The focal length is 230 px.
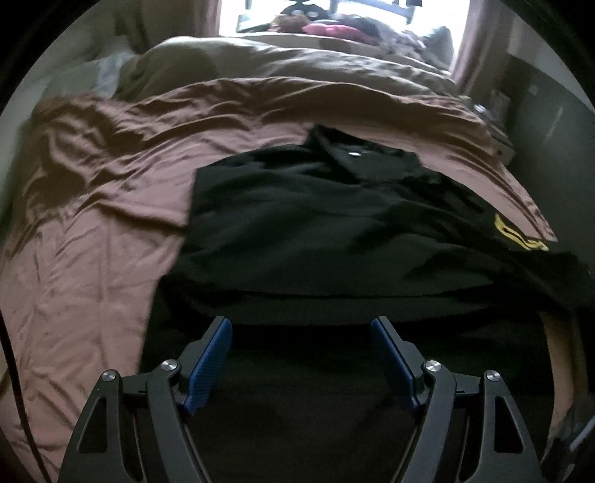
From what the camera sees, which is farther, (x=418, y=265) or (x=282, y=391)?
(x=418, y=265)

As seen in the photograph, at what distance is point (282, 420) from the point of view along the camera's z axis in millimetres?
161

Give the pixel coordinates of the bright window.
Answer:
[335, 14]

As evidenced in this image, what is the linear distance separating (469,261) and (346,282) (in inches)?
7.73

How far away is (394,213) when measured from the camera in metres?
0.298

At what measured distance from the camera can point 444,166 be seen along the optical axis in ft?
1.429

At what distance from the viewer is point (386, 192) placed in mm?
333

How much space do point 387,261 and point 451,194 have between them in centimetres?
25.2

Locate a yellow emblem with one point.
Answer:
(526, 242)

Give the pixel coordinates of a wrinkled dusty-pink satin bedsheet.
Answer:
(93,208)

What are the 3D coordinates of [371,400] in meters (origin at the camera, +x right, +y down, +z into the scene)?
(0.067, 0.131, 0.173)

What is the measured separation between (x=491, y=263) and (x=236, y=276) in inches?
13.95

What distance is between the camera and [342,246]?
0.262 metres

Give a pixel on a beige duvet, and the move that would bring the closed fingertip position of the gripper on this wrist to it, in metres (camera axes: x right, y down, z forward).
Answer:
(282, 62), offset (-0.057, -0.721, 0.459)

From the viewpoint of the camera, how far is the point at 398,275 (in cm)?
24.8

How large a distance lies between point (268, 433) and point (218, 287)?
0.482 feet

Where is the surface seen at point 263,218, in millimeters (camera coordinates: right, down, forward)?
(-42, -46, 268)

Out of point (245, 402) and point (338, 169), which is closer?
point (245, 402)

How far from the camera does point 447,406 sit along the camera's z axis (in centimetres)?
5.0

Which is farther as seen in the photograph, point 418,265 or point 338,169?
point 338,169

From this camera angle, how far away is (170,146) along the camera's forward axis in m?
0.402
